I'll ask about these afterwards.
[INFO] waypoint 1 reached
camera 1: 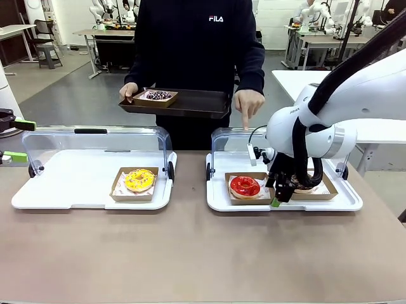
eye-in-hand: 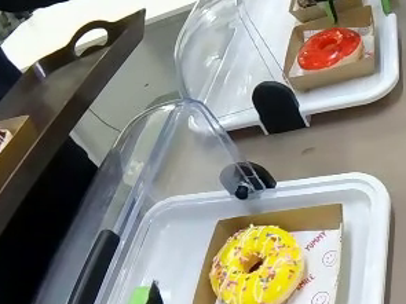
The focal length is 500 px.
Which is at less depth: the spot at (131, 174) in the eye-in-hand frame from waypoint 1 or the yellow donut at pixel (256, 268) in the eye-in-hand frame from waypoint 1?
The spot at (131, 174) in the eye-in-hand frame from waypoint 1.
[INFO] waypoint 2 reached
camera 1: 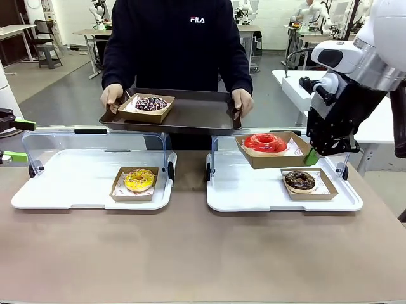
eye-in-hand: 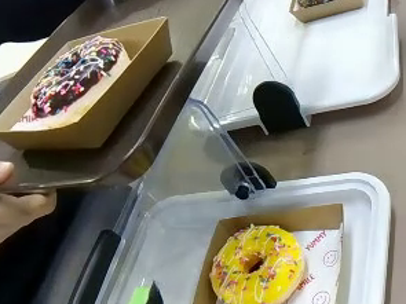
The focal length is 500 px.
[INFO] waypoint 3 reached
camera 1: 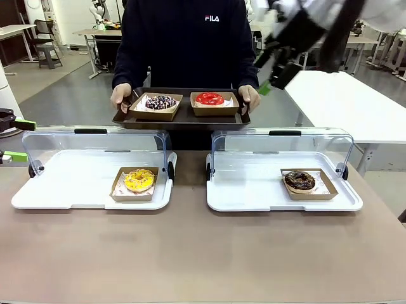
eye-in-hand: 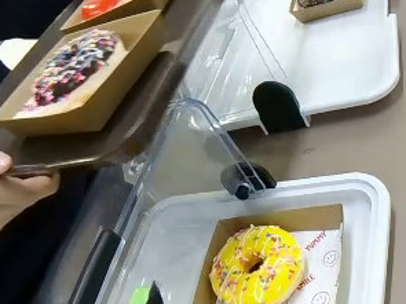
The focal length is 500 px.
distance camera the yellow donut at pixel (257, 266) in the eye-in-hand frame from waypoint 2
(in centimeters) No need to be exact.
48 cm.
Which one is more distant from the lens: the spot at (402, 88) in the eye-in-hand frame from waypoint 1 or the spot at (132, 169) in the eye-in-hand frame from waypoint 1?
The spot at (402, 88) in the eye-in-hand frame from waypoint 1.
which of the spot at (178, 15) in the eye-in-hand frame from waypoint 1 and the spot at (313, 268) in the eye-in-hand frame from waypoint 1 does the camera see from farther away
The spot at (178, 15) in the eye-in-hand frame from waypoint 1.
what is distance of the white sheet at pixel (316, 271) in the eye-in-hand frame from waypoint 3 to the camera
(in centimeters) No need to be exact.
45 cm.
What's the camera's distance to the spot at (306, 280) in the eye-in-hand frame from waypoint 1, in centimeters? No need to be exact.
45 cm.
